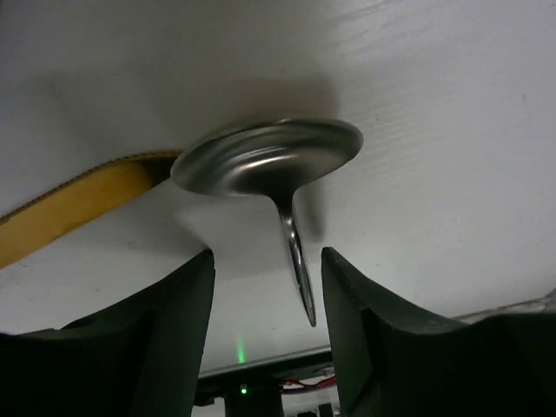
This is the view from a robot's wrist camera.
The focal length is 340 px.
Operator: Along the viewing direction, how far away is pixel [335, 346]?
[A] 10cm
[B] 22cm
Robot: A
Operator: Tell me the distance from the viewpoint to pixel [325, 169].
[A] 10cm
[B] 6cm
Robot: A
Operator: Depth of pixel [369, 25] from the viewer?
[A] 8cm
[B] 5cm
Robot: A
